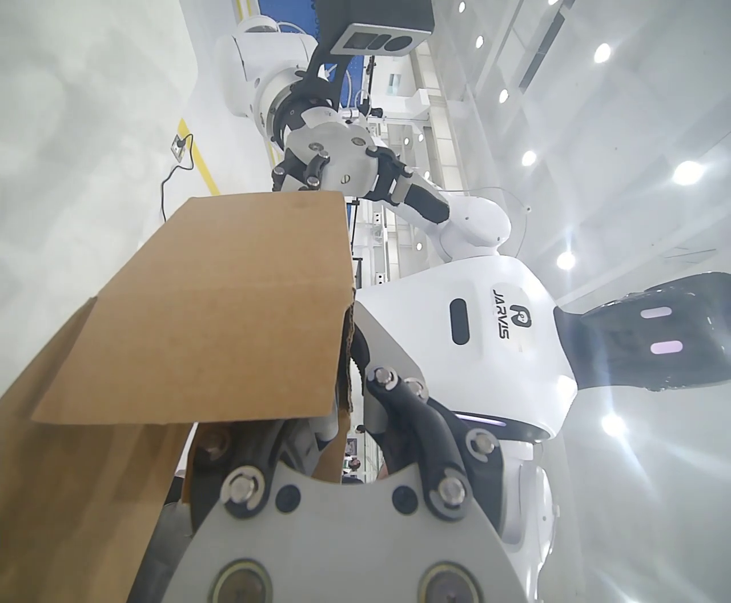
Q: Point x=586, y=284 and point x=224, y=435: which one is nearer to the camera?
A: point x=224, y=435
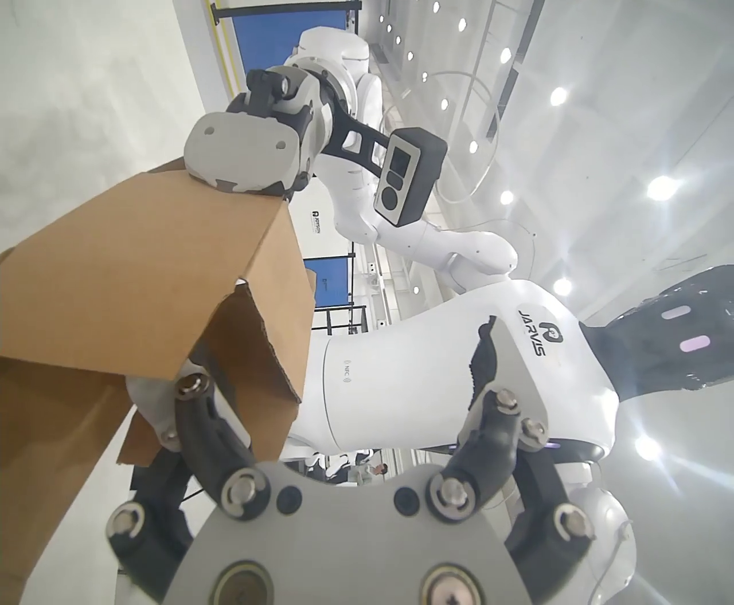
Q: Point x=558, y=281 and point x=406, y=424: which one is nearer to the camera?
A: point x=406, y=424
